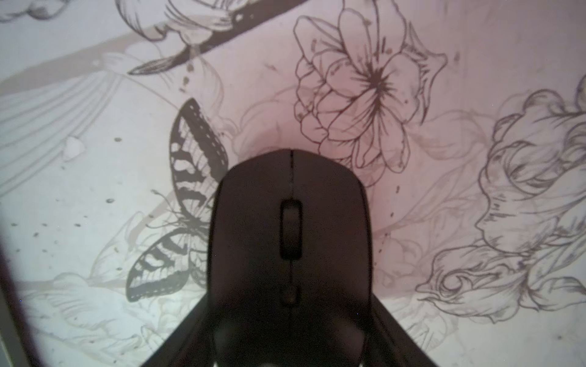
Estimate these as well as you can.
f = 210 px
[request] Relative to the claw's center line in the wrist camera, how far up or down is the mouse at (x=290, y=251) in meters?
[reply] up: 0.039 m
